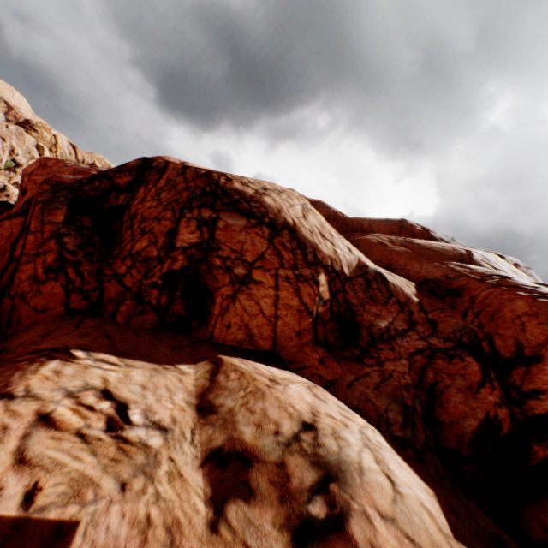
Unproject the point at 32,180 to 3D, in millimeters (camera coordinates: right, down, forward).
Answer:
(-12116, -4713, 13773)

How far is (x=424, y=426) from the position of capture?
342 inches

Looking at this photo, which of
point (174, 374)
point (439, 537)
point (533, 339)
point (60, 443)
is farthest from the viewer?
point (533, 339)

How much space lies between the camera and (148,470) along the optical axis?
152 inches

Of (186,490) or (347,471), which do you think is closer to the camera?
(186,490)

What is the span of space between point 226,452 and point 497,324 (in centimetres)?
1045

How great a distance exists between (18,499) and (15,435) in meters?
0.99

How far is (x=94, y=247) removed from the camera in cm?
937

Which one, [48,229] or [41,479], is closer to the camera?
[41,479]

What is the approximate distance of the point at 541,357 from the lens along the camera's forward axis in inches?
347

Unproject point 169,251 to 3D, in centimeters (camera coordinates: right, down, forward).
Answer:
(-311, -67, 812)

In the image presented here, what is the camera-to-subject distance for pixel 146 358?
634 centimetres

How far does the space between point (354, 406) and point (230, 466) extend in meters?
5.24

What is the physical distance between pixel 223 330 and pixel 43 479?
17.0 feet

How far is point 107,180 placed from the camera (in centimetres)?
1056

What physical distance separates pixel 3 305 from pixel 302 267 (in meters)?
9.75

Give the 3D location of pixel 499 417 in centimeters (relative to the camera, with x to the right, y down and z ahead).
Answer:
(722, 459, 877)

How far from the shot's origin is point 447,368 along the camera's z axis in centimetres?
970

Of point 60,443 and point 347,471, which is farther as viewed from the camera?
point 347,471

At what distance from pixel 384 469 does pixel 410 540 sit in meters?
0.95

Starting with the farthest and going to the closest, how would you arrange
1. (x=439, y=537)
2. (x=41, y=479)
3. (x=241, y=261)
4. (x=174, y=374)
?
(x=241, y=261), (x=174, y=374), (x=439, y=537), (x=41, y=479)

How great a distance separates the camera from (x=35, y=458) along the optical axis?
3.48 meters

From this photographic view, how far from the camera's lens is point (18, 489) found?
10.2 feet
